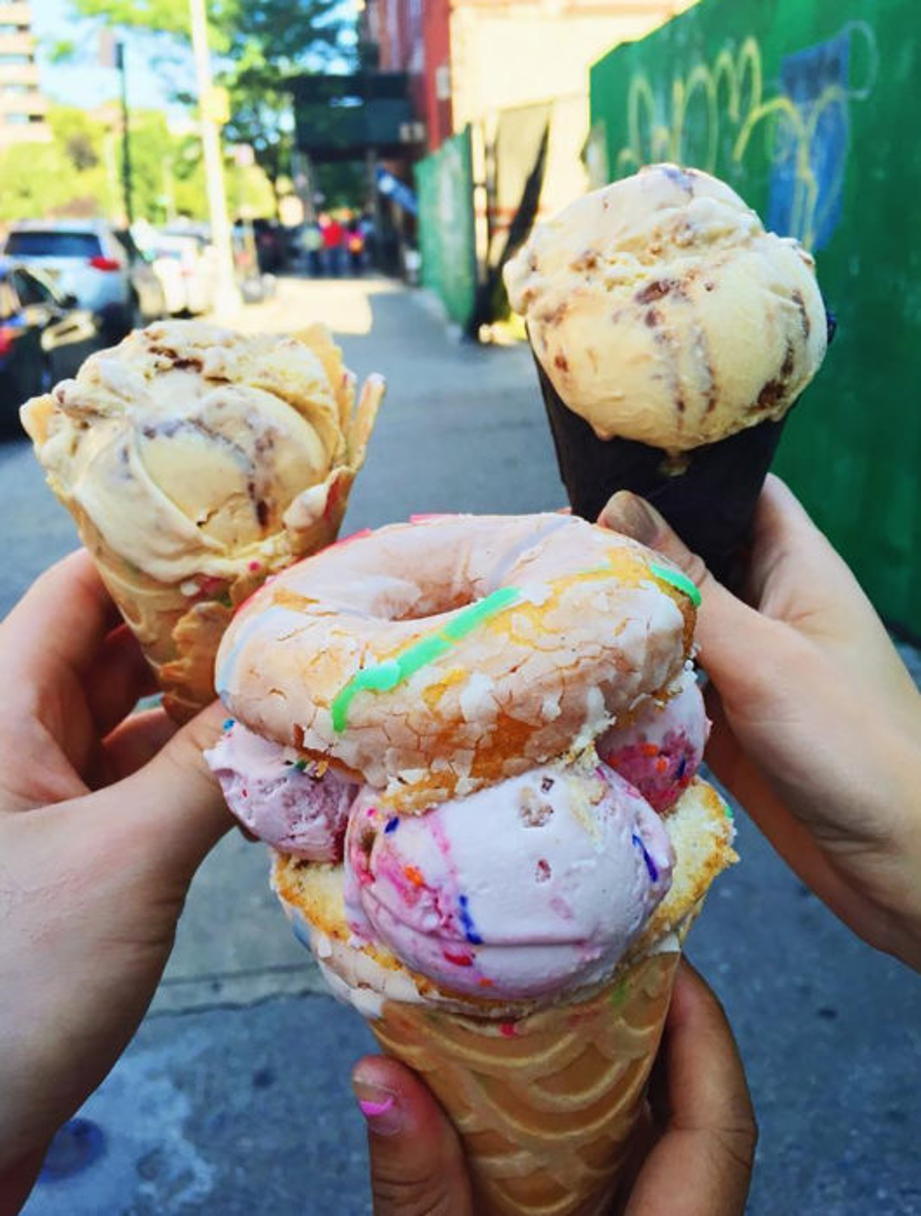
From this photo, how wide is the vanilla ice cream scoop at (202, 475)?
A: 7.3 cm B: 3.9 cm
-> A
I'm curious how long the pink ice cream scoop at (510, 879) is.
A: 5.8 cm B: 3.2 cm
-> A
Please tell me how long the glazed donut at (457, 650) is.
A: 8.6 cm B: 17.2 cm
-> A
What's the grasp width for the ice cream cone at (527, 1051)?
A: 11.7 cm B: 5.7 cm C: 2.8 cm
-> B
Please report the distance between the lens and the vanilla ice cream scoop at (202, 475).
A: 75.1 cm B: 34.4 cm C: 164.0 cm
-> B
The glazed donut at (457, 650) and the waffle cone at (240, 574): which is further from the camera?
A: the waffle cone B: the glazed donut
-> A
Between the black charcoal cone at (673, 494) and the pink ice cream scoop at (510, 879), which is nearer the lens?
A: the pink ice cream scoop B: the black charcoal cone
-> A
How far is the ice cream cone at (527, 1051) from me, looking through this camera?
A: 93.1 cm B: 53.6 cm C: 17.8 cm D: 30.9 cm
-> D
